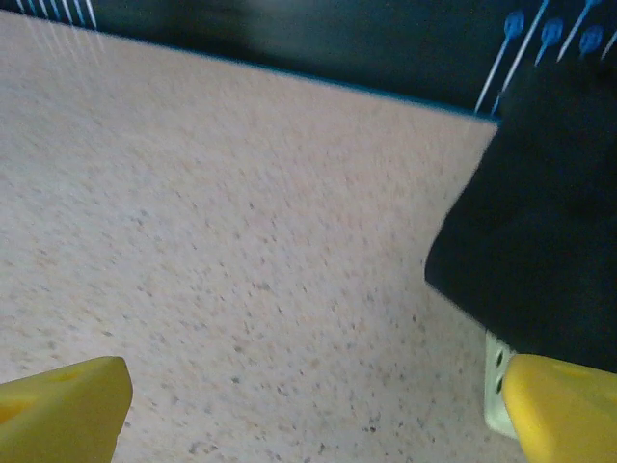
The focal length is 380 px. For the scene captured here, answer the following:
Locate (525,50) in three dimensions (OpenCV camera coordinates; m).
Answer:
(0.224, -0.191, 0.387)

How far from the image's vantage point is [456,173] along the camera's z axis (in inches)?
13.45

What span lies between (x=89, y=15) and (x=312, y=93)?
329mm

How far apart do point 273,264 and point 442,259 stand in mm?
127

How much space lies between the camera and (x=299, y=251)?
263 millimetres

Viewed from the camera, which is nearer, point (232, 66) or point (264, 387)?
point (264, 387)

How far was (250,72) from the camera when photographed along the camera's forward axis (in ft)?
1.434

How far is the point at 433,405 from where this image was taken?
200 millimetres

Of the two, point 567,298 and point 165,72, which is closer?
point 567,298

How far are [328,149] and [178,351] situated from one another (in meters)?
0.220

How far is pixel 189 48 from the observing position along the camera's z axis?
0.488 metres

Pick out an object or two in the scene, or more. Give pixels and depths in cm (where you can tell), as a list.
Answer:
- t-shirt [540, 211]: 16.0 cm
- basket wall [496, 386]

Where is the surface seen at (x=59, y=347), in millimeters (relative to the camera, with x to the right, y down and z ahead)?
(-136, 61, 202)

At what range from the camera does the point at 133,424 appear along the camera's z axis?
0.181 metres

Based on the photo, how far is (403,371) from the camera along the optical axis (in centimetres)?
21.1

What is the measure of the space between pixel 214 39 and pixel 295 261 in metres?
0.358

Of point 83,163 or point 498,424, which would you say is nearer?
point 498,424

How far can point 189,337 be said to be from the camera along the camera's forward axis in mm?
213
